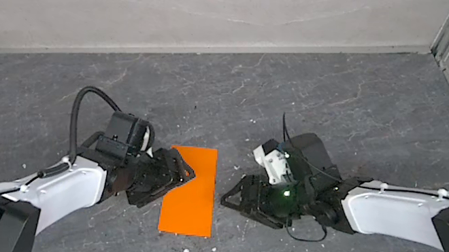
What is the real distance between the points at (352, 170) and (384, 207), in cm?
41.8
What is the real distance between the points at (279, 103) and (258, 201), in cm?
36.7
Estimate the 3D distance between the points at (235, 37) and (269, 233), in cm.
51.2
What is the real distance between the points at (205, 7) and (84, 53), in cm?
32.3
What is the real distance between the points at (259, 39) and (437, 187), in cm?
52.4
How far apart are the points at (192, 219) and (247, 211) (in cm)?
14.6
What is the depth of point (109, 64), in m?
1.217
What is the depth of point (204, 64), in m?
1.211
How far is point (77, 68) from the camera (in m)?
1.198
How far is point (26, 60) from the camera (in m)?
1.222
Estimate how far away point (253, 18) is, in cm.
120.3
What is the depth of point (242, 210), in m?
0.830
